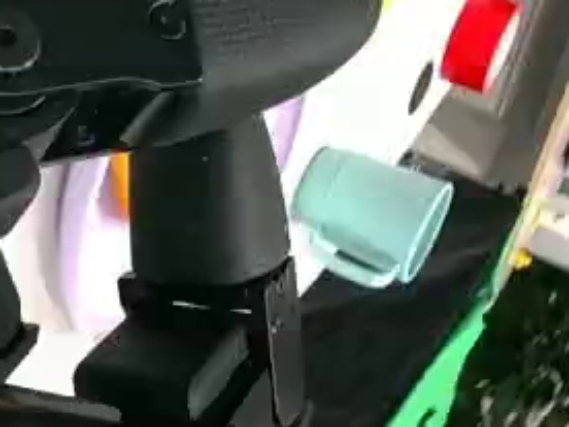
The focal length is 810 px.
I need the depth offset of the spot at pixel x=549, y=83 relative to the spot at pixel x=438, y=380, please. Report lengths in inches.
The spot at pixel x=549, y=83 is 38.0 inches farther back.
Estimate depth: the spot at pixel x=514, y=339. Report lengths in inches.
The depth is 162.9 inches.
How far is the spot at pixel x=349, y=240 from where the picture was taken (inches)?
The depth is 23.3 inches.
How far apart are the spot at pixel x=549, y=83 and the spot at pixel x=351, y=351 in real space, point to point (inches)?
51.6 inches
